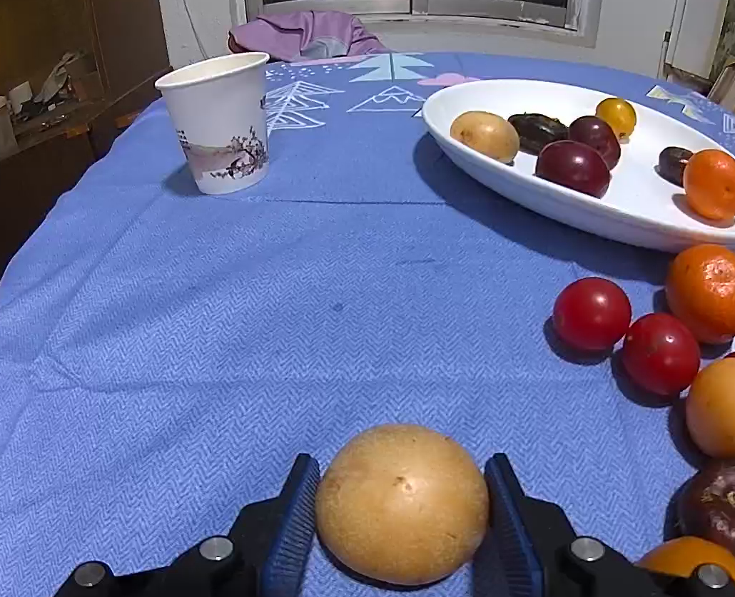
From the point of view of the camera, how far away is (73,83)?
90.0 cm

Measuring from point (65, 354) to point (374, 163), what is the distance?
22.0 centimetres

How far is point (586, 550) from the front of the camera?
65mm

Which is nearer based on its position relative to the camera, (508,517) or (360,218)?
(508,517)

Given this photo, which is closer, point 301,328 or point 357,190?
point 301,328

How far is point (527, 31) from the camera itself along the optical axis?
3.847ft

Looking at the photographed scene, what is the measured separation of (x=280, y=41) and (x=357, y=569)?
1.15 metres

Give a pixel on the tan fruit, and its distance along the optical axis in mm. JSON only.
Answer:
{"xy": [402, 505], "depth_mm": 91}

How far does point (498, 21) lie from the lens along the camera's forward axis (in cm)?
119.1

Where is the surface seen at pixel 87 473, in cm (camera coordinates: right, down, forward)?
(-10.4, 5.9, 12.7)

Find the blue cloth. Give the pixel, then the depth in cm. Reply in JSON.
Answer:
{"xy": [206, 344], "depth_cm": 17.0}

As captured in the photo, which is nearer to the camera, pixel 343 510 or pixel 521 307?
pixel 343 510

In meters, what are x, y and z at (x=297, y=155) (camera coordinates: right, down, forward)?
(-0.052, -0.106, 0.309)

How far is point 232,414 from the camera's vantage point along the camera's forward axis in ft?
0.48

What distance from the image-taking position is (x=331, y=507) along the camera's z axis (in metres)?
0.10

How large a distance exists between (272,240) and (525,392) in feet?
0.48

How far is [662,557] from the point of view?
0.08 meters

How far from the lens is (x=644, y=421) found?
133 millimetres

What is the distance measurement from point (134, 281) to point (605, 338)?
0.22 m
